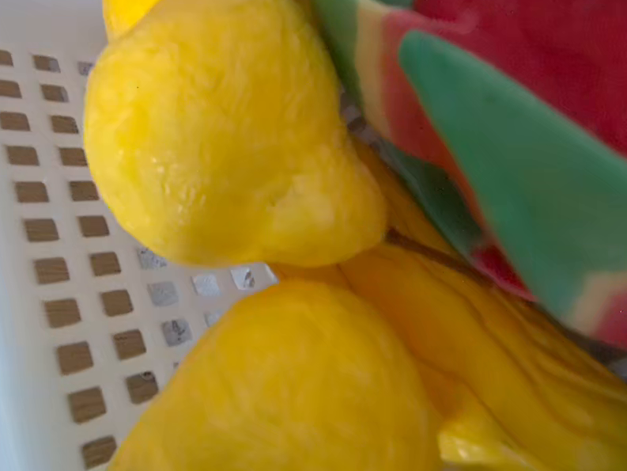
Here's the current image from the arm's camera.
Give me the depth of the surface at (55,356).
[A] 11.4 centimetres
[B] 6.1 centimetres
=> A
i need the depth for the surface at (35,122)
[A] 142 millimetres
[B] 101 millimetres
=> A
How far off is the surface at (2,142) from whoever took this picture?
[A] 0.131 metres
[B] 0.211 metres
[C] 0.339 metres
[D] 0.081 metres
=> A
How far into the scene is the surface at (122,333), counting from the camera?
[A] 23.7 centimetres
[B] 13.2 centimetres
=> B
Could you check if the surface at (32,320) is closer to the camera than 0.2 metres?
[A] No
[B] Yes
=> B
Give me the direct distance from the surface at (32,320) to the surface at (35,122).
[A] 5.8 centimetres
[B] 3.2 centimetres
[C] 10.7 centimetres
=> A
